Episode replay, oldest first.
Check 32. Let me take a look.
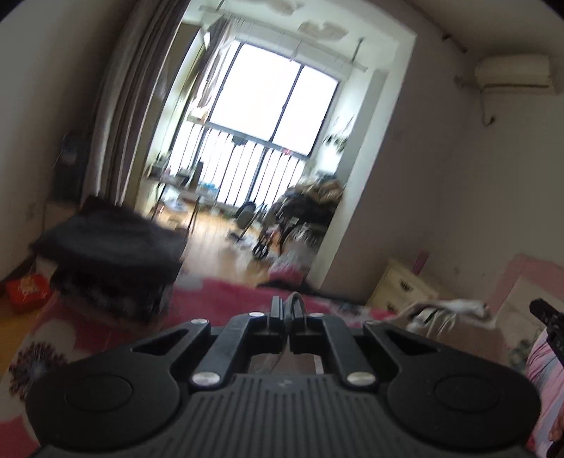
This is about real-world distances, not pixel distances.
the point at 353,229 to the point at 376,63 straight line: 1.88 meters
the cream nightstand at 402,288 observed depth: 1.54 meters
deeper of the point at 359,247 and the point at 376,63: The point at 376,63
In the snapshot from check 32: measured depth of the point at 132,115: 1.26 meters
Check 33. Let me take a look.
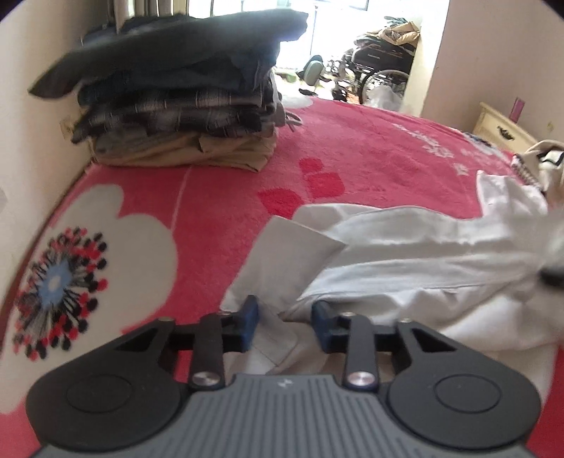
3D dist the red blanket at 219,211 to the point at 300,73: 2.19 meters
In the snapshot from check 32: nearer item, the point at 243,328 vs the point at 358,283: The point at 243,328
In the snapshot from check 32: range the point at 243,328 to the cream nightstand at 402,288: 1.67 meters
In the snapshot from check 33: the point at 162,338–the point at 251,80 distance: 0.23 meters
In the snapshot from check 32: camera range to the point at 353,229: 1.75 meters
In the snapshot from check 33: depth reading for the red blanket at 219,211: 0.23 meters
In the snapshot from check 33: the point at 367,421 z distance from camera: 0.04 meters
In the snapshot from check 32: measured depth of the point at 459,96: 1.53 meters
